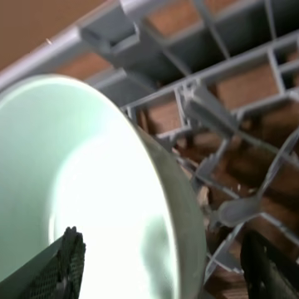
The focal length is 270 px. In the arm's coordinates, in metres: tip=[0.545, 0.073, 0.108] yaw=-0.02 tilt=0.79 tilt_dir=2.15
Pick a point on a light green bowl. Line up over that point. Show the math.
Light green bowl: pixel (55, 191)
Where the gripper would land: (236, 222)
Gap right in the picture ≈ -0.078 m
Gap up in the picture ≈ 0.019 m
Picture right, in the arm's axes = (cos(yaw), sin(yaw)) = (cos(-0.02), sin(-0.02)) = (1.000, -0.020)
Picture up, in the arm's axes = (-sin(yaw), cos(yaw)) = (0.020, 1.000)
Move = gap right × picture right + gap up × picture up = -0.078 × (1.000, -0.020) + 0.019 × (0.020, 1.000) = (-0.078, 0.021) m
Goal = tip + move = (0.545, 0.073) + (-0.078, 0.021) = (0.467, 0.094) m
Distance to move = √((-0.078)² + 0.021²) = 0.081 m
Lined up to begin with (within 0.02 m)? 0.081 ≥ 0.02, so no
